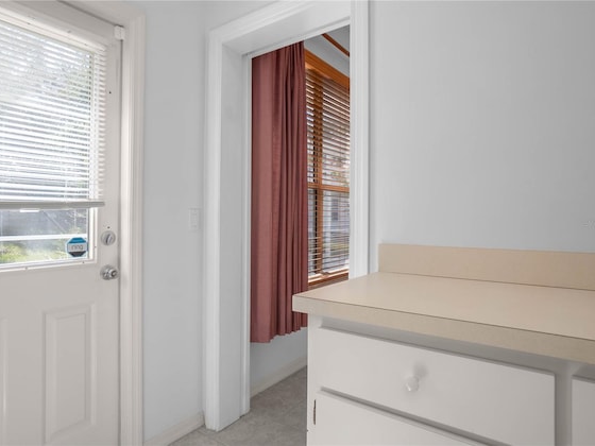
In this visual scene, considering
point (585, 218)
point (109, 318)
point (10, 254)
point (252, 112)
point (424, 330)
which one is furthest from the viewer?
point (252, 112)

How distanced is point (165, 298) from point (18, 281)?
62 cm

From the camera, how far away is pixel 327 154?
10.0 feet

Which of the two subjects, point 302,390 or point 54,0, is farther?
point 302,390

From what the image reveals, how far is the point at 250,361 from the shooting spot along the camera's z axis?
7.78 ft

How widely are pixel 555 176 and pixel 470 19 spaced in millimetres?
563

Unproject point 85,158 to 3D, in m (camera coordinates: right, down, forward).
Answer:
(-0.88, -0.27, 1.53)

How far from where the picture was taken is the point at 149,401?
68.4 inches

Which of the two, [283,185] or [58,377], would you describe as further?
[283,185]

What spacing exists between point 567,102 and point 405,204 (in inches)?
20.8

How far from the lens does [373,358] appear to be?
78cm

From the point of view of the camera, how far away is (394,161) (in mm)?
1359

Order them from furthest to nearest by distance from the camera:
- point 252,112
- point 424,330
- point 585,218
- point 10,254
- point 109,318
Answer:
point 252,112 → point 109,318 → point 10,254 → point 585,218 → point 424,330

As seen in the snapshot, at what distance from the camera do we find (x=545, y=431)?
2.08 ft

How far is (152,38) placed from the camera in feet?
5.62

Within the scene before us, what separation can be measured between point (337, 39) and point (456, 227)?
2277mm

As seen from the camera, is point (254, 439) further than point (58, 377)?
Yes

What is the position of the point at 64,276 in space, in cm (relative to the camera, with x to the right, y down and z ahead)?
(-94, 22, 148)

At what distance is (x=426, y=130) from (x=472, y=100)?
0.16m

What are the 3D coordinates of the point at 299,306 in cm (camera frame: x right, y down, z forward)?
(0, 19, 85)

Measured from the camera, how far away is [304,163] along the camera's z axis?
2600 mm

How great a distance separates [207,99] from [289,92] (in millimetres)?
655

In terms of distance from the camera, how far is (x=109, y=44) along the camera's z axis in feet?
5.21
